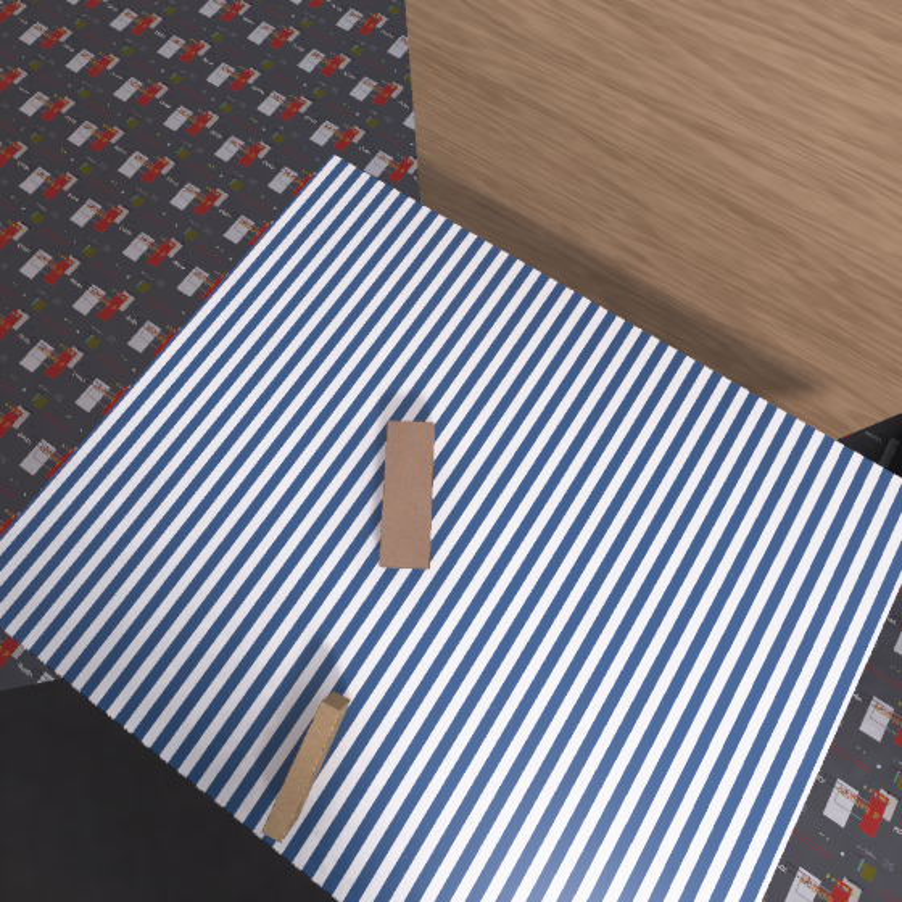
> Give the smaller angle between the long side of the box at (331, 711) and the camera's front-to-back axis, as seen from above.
About 23 degrees
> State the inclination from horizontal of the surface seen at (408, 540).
About 0 degrees
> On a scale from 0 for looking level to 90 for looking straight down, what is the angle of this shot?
About 75 degrees
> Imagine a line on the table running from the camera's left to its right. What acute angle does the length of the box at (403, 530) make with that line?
About 88 degrees
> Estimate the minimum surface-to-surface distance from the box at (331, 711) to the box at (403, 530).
About 12.9cm
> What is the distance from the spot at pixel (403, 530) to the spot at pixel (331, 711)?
About 17.6cm
